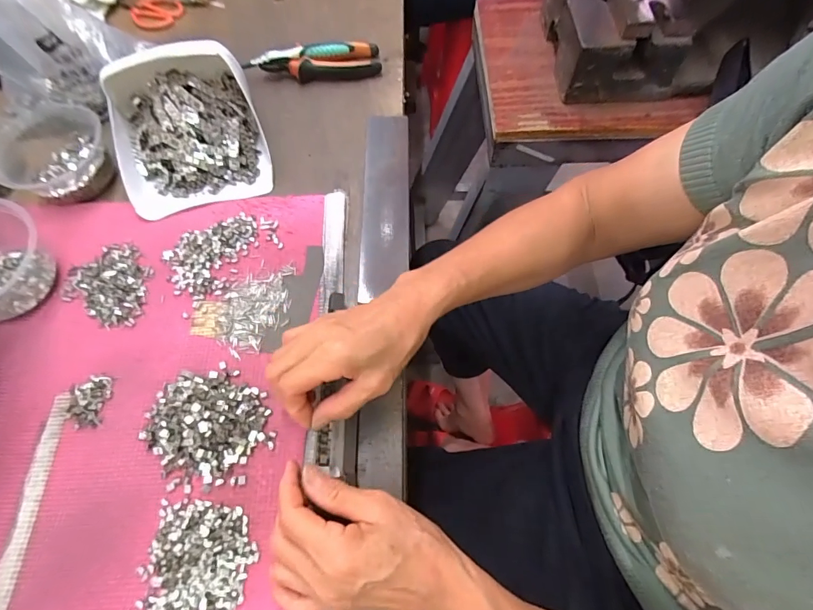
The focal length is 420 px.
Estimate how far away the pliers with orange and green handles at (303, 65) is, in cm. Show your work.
Edges: (243, 65), (379, 56)
Real span ≈ 17.7 cm
Apparent span = √((379 - 243)² + (65 - 56)²) = 136 px
Depth = focal length × real span / apparent span = 420 × 17.7 / 136 = 54.7 cm
